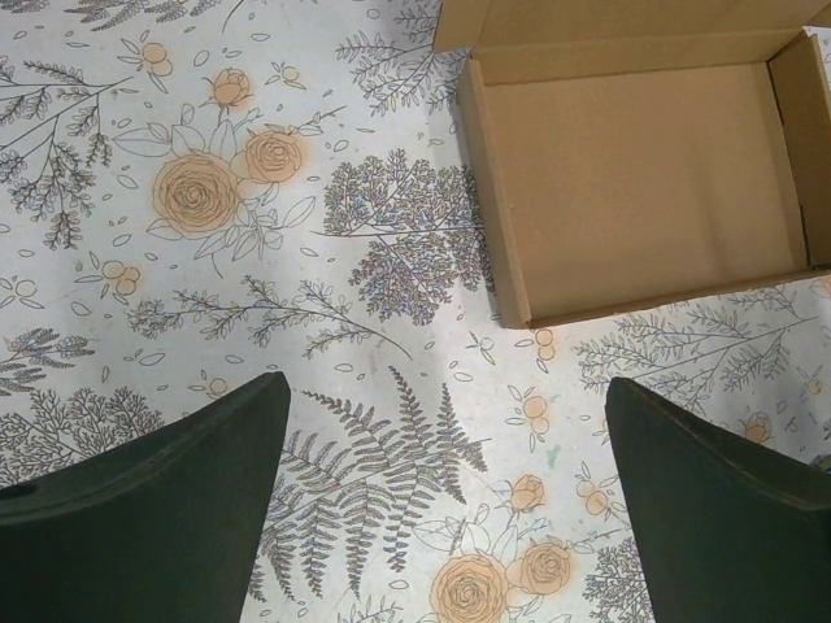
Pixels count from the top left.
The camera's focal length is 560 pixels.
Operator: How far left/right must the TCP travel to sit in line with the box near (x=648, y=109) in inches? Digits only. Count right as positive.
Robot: 4.3
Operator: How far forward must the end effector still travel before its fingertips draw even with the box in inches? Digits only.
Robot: 8.4
